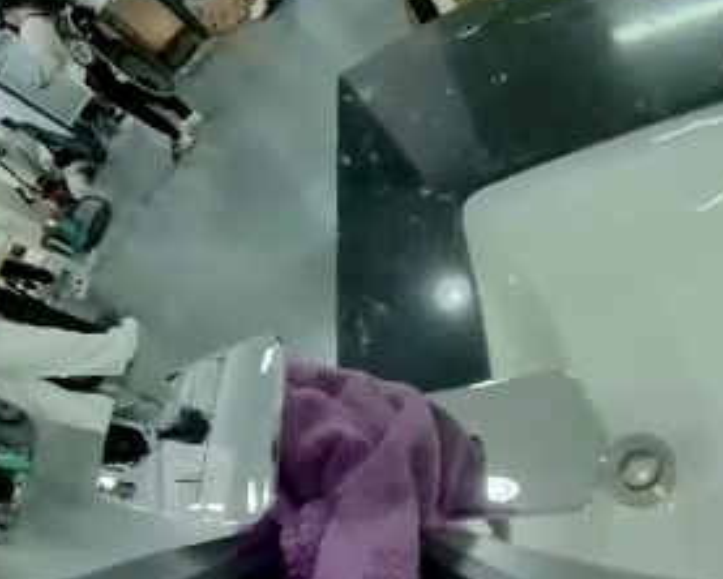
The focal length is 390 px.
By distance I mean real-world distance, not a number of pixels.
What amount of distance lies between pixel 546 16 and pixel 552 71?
8.7 cm

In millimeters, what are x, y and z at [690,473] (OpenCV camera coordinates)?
(164, 85, 151)

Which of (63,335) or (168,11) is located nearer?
(63,335)

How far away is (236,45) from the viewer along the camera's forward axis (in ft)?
10.61

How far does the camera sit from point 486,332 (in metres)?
0.25

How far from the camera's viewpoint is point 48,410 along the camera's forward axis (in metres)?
1.34

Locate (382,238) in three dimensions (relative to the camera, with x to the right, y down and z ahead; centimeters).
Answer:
(1.7, -4.2, 32.7)

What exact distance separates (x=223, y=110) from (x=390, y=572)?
9.970 feet

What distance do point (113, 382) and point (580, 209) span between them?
2081 millimetres

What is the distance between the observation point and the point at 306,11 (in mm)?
2649

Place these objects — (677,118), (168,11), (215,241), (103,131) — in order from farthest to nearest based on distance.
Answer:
1. (103,131)
2. (168,11)
3. (215,241)
4. (677,118)

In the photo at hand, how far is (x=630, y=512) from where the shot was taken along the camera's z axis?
0.16 m

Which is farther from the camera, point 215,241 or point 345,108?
point 215,241

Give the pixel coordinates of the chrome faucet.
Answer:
[567,439]

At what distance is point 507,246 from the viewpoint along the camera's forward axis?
26.9cm

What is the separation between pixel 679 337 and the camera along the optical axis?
181 millimetres

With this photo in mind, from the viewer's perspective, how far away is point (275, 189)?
5.818 ft

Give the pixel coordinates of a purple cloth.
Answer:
(371, 449)

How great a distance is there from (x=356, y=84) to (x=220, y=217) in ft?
5.43
